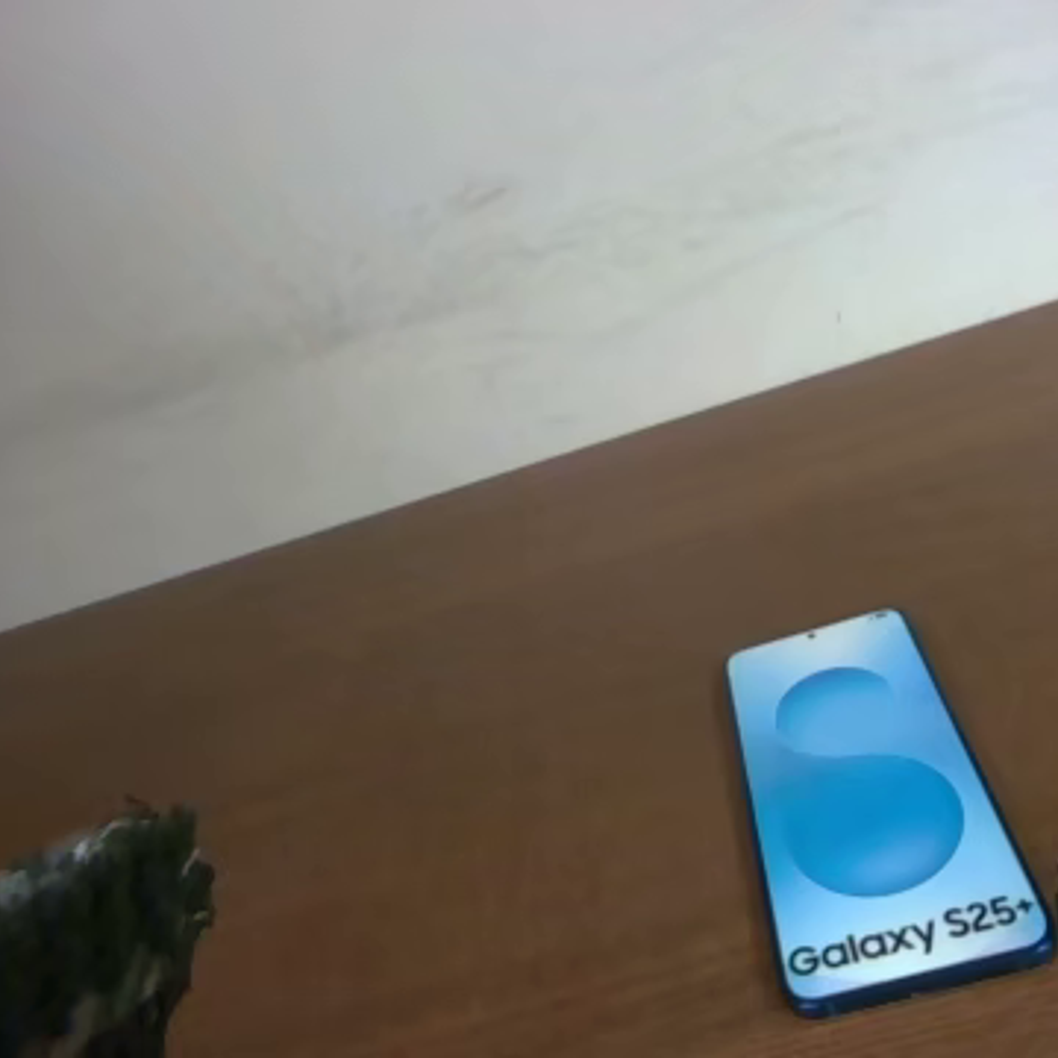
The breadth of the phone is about 3.0 inches.
